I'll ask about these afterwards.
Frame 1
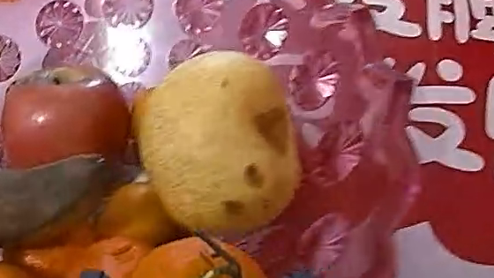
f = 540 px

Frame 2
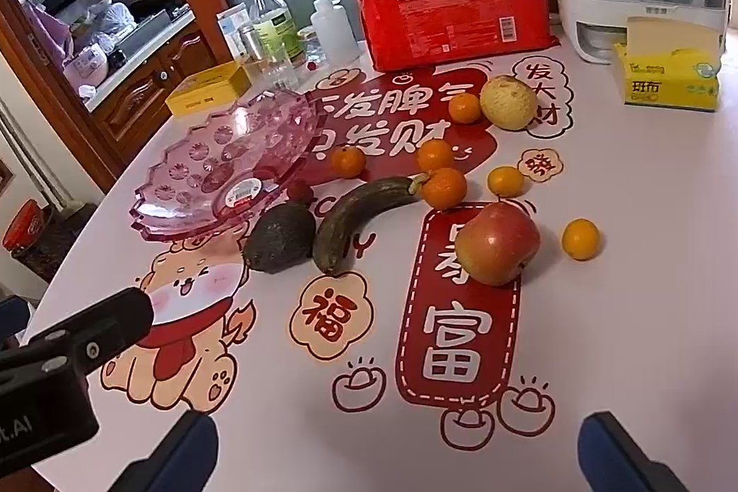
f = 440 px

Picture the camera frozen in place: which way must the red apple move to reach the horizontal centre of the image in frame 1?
Right
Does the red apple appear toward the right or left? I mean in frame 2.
Right
